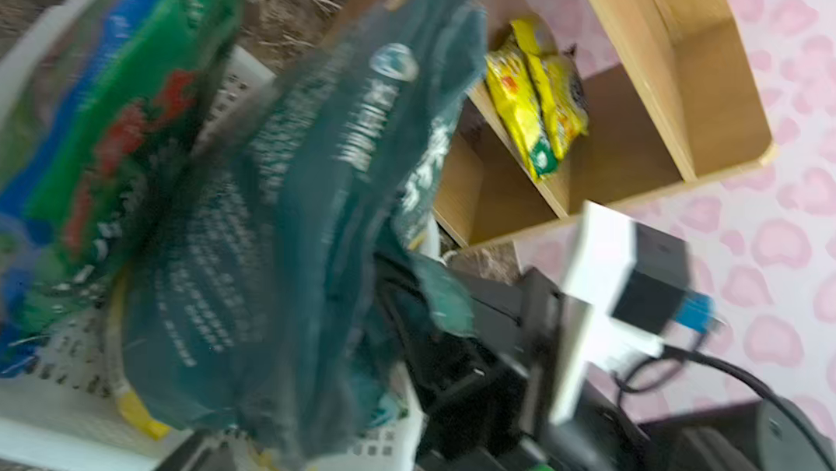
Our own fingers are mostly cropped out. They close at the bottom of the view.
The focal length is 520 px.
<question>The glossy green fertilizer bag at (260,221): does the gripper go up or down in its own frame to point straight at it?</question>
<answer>You'd move down.</answer>
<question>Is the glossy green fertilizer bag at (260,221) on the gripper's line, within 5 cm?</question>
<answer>No.</answer>
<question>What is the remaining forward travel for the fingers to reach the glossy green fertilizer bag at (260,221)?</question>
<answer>11.7 cm ahead.</answer>
